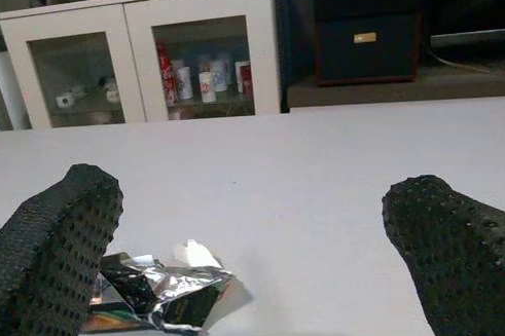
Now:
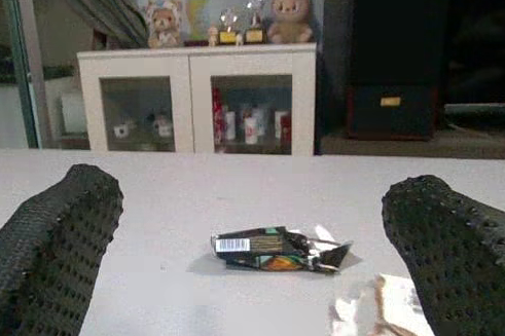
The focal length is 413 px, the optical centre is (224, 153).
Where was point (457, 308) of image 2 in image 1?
on the gripper
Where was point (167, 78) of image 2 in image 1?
[103, 34]
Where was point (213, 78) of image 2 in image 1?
[155, 29]
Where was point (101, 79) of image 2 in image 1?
[29, 42]
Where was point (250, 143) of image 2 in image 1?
[208, 101]
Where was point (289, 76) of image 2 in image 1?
[243, 18]
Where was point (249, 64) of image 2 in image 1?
[194, 8]
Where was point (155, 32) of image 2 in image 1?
out of view
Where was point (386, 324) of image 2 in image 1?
out of view
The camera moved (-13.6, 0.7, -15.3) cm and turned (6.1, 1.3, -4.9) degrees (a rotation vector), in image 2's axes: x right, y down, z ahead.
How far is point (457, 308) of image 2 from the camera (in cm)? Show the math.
Same point in image 1: it moves with the camera, so can't triangulate
Depth by eye ~ 7.7 cm
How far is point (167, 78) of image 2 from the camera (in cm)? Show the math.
Same point in image 1: (103, 34)
Lens distortion: small
Corrected for the turn = (103, 34) rotated by (-6.1, -1.3, 4.9) degrees = (105, 70)
Shift in x = 105 - 167 = -62 px
Pixels from centre = 105 - 224 = -119 px
Depth = (focal length * move right - pixels from centre * move ahead) / shift = (413 * (-13.6) - (-119) * (-15.3)) / (-62) = (-5616.8 - 1820.7) / (-62) = -7437.5 / (-62) = 120.0 cm
